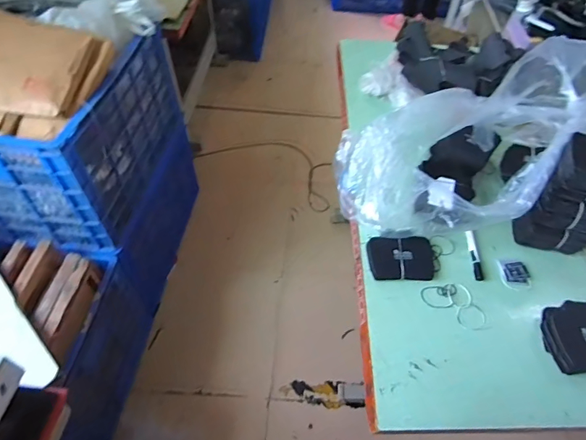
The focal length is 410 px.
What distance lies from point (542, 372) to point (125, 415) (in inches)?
46.73

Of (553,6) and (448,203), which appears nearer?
(448,203)

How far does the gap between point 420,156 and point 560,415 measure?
0.647 m

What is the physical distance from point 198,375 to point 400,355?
94.3 centimetres

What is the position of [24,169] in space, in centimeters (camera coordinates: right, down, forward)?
(-63.4, -11.9, 103.1)

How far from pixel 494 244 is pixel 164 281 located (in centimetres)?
125.1

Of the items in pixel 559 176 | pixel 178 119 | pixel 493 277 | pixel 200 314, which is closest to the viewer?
pixel 559 176

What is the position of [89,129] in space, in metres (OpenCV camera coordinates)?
(-0.497, -0.223, 1.051)

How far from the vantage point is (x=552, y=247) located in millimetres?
837

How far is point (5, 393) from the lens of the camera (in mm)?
515

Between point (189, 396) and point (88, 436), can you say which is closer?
point (88, 436)

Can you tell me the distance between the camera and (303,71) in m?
2.598

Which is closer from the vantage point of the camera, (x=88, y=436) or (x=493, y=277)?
(x=493, y=277)

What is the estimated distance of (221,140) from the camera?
2.250 m

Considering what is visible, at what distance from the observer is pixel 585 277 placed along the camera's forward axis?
82.2 centimetres

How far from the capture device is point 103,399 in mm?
1220

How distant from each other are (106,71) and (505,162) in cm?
107.0

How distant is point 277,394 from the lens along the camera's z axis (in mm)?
1423

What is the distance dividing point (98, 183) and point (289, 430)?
0.977m

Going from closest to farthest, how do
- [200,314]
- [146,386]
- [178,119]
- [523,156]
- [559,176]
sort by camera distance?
1. [559,176]
2. [523,156]
3. [146,386]
4. [200,314]
5. [178,119]

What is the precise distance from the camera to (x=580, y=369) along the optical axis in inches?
26.86

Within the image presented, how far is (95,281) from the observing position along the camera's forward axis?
1184mm

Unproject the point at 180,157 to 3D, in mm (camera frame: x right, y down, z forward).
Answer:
(-481, -270, 1819)
